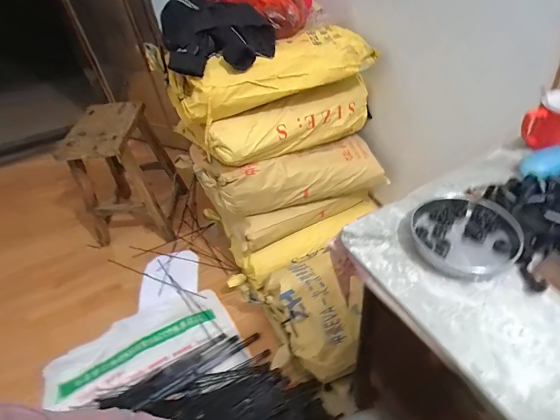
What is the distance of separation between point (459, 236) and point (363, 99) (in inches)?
35.49

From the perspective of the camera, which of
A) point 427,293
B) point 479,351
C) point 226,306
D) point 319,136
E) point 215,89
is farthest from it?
point 226,306

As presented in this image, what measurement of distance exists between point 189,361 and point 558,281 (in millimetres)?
1152

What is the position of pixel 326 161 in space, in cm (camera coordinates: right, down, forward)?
(17.4, -18.0, 126.9)

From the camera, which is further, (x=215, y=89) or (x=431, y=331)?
(x=215, y=89)

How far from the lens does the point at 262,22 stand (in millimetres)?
1046

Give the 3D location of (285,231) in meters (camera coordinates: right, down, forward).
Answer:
(0.022, 0.081, 1.322)

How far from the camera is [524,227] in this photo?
46.1 centimetres

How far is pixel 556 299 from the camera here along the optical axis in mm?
386

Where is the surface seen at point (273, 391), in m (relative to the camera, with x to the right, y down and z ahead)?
(-0.015, 0.500, 0.960)

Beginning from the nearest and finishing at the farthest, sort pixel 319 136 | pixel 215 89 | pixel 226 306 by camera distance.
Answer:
pixel 215 89 → pixel 319 136 → pixel 226 306

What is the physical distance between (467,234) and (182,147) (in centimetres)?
221.7

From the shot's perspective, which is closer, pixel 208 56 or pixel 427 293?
pixel 427 293

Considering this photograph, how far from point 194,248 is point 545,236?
1465 millimetres

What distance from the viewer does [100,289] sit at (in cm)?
160.1

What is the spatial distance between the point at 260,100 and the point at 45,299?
4.447 feet

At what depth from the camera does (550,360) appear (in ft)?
1.121

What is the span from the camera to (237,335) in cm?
128.2

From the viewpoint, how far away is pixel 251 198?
1194mm

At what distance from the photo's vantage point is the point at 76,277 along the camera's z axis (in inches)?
67.71

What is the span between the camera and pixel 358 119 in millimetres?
1279

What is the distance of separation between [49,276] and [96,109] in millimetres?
835

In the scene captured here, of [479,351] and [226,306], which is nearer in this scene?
[479,351]
